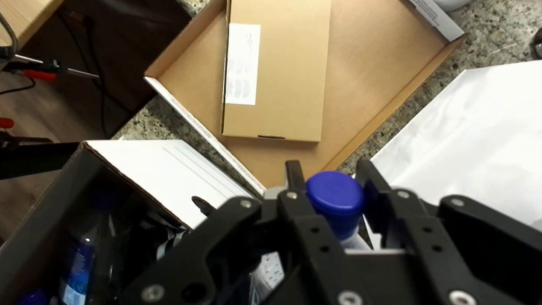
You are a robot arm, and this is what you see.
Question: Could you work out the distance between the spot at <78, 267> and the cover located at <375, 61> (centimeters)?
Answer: Approximately 51.9 cm.

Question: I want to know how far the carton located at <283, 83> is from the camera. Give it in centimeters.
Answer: Somewhere near 51.4 cm.

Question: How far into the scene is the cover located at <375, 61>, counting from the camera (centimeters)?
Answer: Approximately 53.1 cm.

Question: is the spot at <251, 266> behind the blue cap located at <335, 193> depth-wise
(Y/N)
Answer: N

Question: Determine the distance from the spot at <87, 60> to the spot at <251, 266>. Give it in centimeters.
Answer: It's about 161.2 cm.

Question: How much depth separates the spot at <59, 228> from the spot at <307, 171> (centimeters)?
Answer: 17.2 cm behind.

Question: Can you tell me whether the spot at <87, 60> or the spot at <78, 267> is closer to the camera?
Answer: The spot at <78, 267> is nearer.

